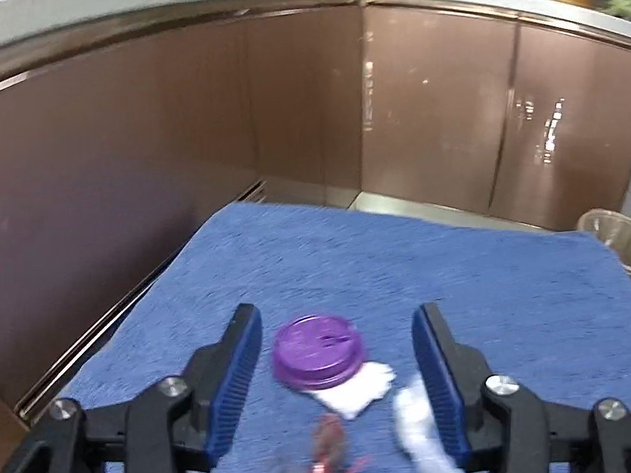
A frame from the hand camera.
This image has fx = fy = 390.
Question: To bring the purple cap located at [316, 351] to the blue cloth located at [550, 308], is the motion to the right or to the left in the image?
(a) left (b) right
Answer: (b) right

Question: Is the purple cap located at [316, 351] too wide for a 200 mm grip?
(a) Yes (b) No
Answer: (b) No

